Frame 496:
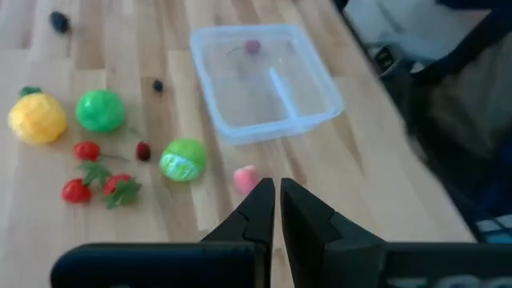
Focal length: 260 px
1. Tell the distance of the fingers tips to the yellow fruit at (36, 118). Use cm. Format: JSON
{"answer_cm": 29.6}
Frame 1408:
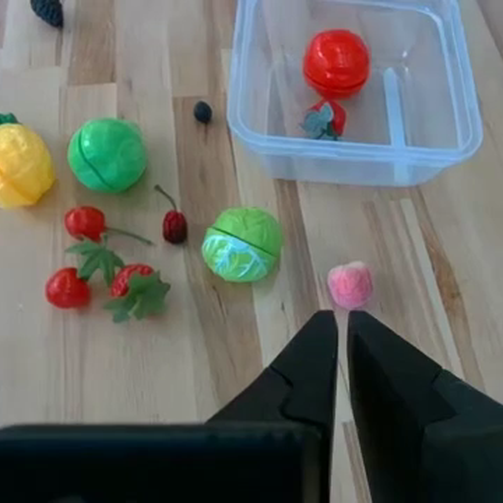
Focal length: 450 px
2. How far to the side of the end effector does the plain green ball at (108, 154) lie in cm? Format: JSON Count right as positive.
{"right_cm": -14.5}
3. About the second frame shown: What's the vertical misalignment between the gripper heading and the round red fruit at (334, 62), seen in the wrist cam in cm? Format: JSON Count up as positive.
{"up_cm": 7.8}
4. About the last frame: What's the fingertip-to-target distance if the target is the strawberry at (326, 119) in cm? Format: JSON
{"answer_cm": 27.4}
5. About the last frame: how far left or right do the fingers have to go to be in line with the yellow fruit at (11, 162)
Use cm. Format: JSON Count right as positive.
{"right_cm": -20.2}
